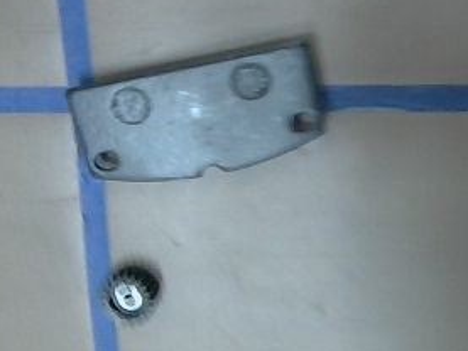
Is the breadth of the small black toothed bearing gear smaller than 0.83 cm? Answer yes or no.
no
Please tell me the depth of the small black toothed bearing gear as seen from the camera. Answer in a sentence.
That's 30.7 cm.
